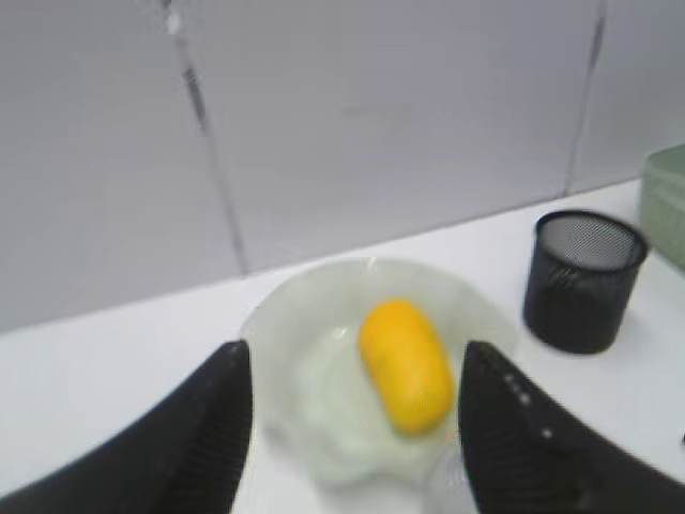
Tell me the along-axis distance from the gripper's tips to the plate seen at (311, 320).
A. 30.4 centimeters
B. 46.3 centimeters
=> A
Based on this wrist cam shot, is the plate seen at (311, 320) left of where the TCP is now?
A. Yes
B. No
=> A
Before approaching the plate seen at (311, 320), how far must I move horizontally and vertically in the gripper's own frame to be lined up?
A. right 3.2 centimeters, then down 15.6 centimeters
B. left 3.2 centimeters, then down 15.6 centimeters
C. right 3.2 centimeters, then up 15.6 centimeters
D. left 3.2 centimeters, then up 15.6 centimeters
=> B
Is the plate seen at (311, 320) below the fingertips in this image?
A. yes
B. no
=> B
